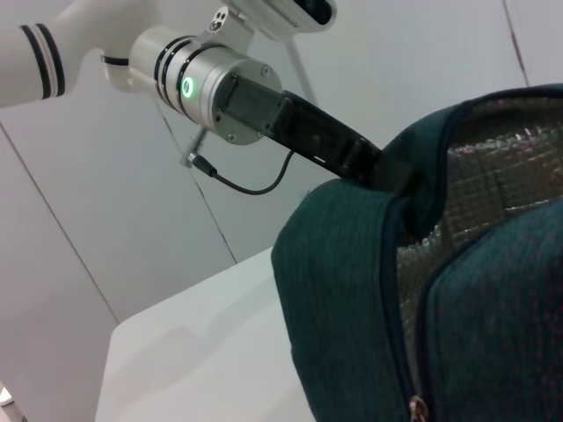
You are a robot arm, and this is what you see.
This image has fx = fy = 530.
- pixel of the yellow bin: Not visible
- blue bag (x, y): (x=343, y=291)
